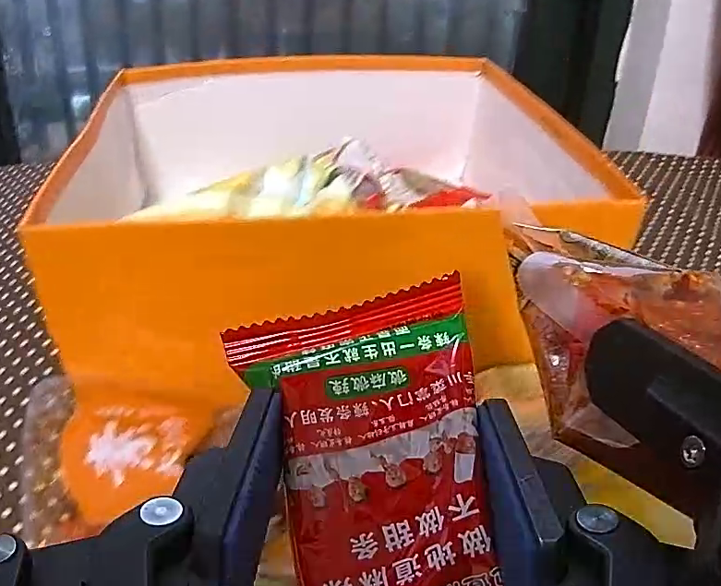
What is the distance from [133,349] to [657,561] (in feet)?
0.784

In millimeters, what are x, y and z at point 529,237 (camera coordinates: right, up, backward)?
(41, 13, -132)

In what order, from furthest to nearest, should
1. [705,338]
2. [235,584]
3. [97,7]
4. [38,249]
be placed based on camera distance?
[97,7] > [38,249] > [705,338] > [235,584]

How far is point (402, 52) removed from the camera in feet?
2.272

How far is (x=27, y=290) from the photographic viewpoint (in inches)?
13.76

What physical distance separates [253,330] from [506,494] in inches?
2.55

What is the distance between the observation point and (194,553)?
7.2cm

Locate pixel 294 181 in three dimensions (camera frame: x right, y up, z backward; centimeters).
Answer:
(-3.2, 5.3, -26.5)

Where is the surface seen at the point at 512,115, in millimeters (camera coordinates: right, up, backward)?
(111, 129, -391)

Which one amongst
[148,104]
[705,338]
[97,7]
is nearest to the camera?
[705,338]

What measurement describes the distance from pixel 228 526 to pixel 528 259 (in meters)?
0.085

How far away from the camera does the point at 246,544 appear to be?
0.078m

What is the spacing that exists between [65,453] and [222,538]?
0.618 feet

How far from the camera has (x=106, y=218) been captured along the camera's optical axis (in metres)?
0.319

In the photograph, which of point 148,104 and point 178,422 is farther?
point 148,104

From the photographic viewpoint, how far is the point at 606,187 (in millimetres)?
280

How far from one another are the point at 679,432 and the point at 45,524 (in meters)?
0.241

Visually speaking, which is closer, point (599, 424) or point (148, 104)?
point (599, 424)

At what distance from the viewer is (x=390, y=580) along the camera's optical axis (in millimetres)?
96

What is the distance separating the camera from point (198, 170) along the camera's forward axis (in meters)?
0.446

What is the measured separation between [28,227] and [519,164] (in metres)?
0.316

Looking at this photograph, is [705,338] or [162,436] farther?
[162,436]

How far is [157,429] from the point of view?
0.226m
